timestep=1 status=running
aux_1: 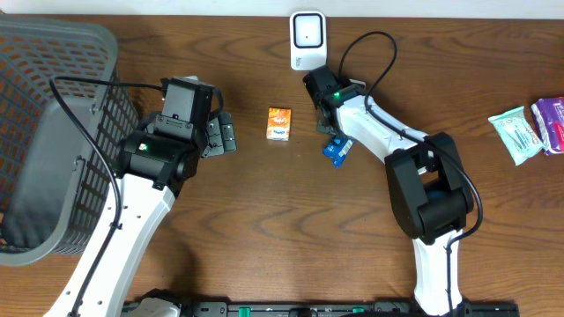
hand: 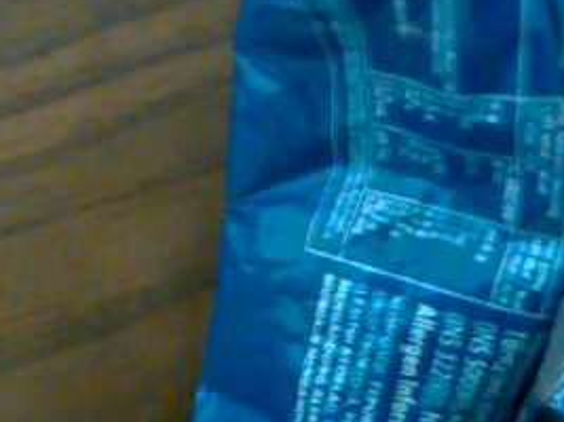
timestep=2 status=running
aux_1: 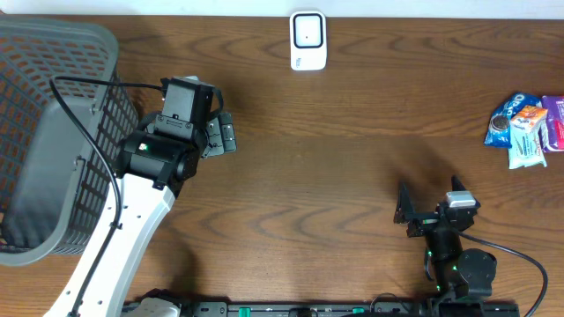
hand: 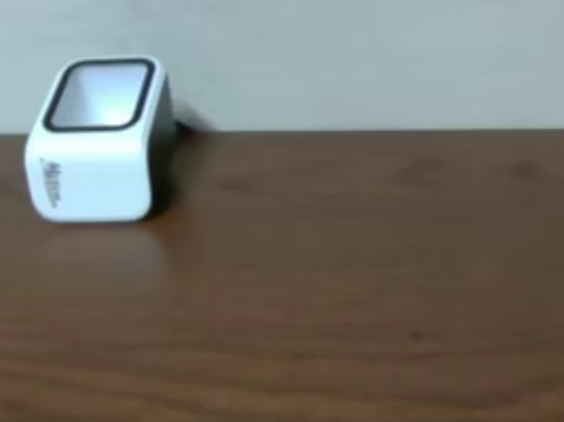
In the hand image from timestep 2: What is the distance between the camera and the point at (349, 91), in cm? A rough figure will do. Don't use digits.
Sixty-one centimetres.

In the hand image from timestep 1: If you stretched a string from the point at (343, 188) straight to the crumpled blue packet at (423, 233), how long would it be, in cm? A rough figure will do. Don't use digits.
One centimetre.

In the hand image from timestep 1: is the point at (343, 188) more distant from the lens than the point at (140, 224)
No.

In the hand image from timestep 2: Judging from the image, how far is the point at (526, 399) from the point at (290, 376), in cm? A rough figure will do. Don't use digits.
Twelve centimetres.

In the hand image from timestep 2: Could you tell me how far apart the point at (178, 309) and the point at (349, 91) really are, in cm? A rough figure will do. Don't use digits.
Twenty-eight centimetres.

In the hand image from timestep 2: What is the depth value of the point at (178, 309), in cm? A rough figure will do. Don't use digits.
Forty-one centimetres.

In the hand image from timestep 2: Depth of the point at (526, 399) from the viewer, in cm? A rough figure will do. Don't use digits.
Thirty-two centimetres.

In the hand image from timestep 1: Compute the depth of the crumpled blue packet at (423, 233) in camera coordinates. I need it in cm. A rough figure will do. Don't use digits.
Seven centimetres.

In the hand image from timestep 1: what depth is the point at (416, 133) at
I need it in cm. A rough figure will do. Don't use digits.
Seven centimetres.

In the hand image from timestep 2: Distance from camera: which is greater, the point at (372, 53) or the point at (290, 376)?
The point at (372, 53).

